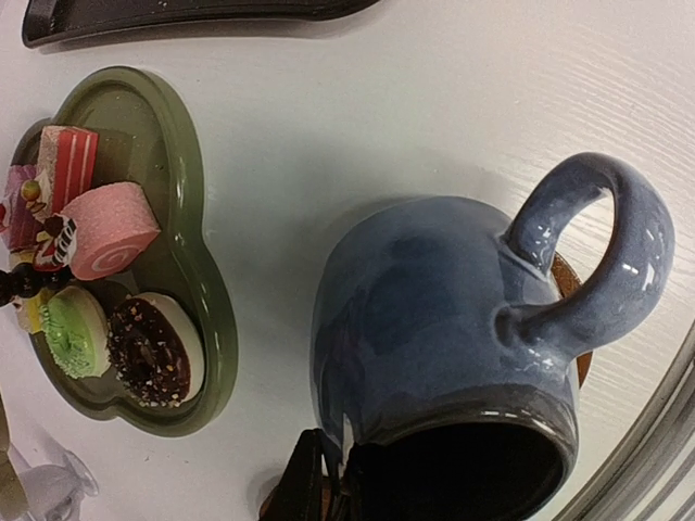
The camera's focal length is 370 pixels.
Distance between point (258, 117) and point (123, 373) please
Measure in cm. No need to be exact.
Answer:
17 cm
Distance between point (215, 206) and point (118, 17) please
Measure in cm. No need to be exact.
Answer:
17 cm
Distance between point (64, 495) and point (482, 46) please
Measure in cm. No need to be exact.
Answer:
51 cm
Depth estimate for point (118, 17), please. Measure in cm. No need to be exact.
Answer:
19 cm
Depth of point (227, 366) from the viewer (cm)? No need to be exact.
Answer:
19 cm
